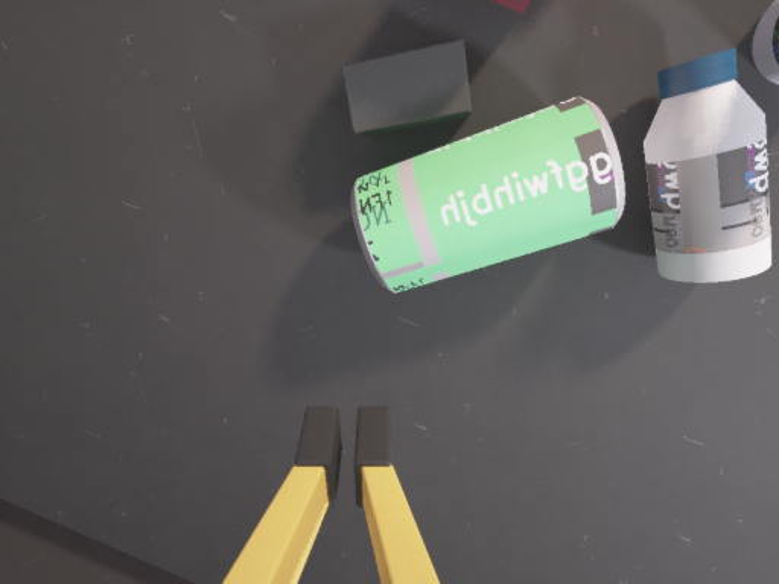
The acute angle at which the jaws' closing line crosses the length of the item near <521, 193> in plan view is 20°.
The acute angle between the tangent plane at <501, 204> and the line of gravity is 90°.
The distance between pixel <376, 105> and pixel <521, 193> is 8.8 cm.
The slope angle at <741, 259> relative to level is 5°.
